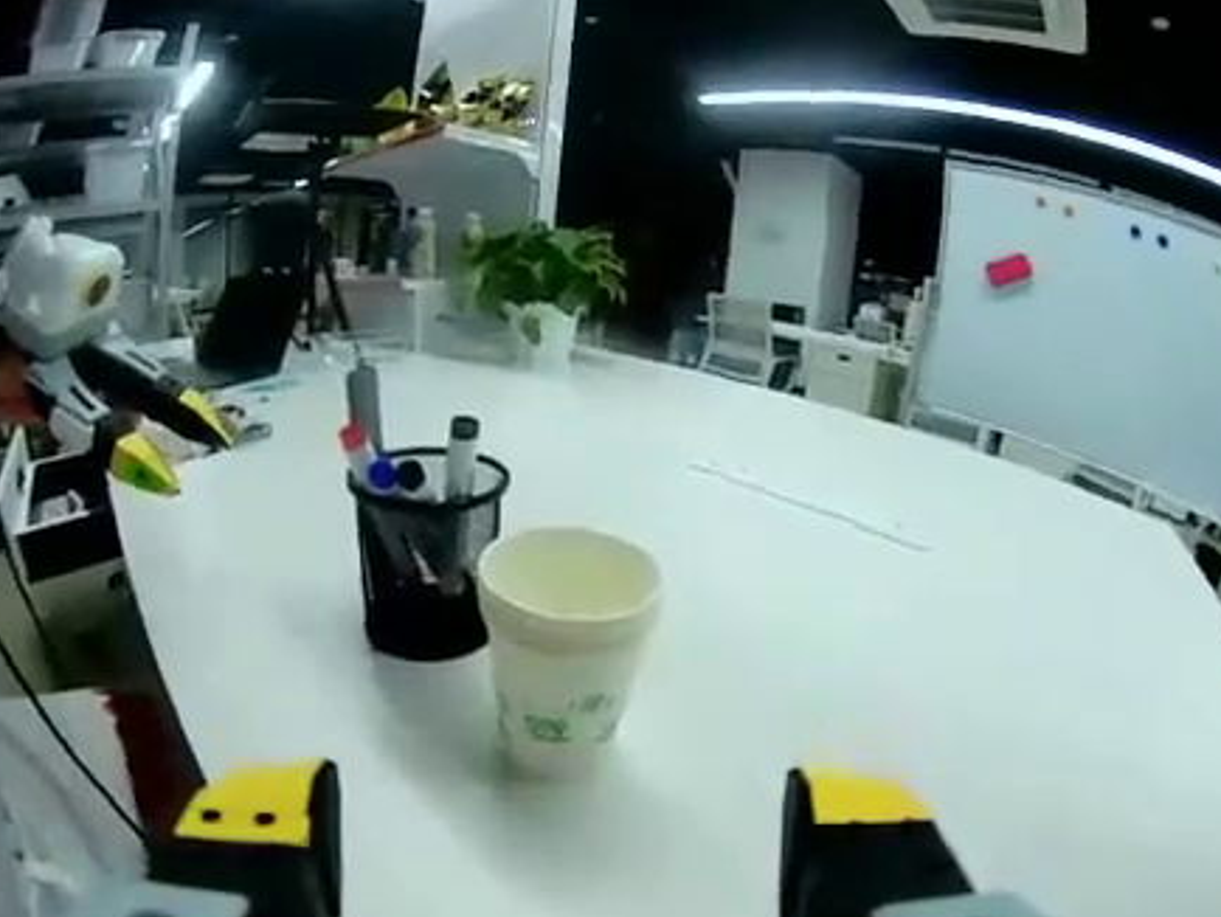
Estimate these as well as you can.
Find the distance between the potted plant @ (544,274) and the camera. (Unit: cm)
It's 108.8 cm away.

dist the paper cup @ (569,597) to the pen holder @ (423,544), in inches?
Best guess: 3.4 in.

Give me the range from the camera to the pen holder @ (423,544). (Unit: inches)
Around 11.2 in.

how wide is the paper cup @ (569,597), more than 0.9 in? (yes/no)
Yes.

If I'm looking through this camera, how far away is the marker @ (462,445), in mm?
Estimated at 274 mm.

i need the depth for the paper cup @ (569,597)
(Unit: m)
Depth: 0.242 m.

